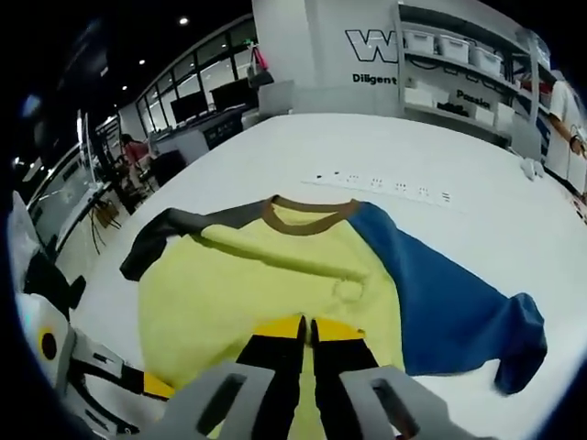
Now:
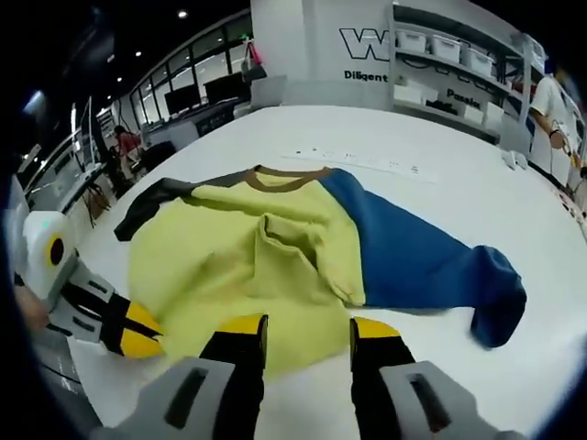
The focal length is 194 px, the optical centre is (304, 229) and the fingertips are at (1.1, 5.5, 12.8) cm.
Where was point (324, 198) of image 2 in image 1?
[355, 243]
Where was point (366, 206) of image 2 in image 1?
[401, 251]
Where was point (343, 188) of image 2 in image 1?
[375, 228]
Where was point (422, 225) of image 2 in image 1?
[459, 273]
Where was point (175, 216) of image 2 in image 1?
[185, 259]
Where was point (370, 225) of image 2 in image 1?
[407, 279]
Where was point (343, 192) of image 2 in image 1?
[375, 233]
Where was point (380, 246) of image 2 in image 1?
[418, 302]
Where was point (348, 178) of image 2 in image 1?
[379, 214]
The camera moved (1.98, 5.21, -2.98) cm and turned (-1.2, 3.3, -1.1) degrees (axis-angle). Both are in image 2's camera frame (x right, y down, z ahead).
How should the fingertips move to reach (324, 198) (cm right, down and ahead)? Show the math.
Same point in image 1: (355, 243)
Lens distortion: small
With the camera's turn undone = (355, 243) rotated by (1.2, -3.3, 1.1) degrees = (343, 240)
Shift in y = 240 - 198 = 42 px
Pixels from centre = 240 - 229 = 11 px
Depth = (focal length * move down - pixels from centre * move ahead) / shift = (194 * 5.21 - 11 * (-2.98)) / 42 = (1010.74 - (-32.78)) / 42 = 1043.52 / 42 = 24.8 cm
Right of the camera = (x - centre x) * depth / focal length = (324 - 304) * 24.8 / 194 = 2.6 cm
Down from the camera = (y - centre y) * depth / focal length = (198 - 229) * 24.8 / 194 = -4.0 cm
Offset = (right, down, depth) - fingertips = (2.6, -4.0, 24.8) - (1.1, 5.5, 12.8) = (1.5, -9.5, 12.0) cm
Between the fingers? no
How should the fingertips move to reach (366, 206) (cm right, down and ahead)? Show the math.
Same point in image 1: (401, 251)
Lens distortion: too large to triangulate
Depth by eye ~ 22.1 cm
Right of the camera ~ 7.3 cm
Down from the camera ~ -2.8 cm
Offset = (right, down, depth) - fingertips = (7.3, -2.8, 22.1) - (1.1, 5.5, 12.8) = (6.2, -8.3, 9.3) cm
Between the fingers? no
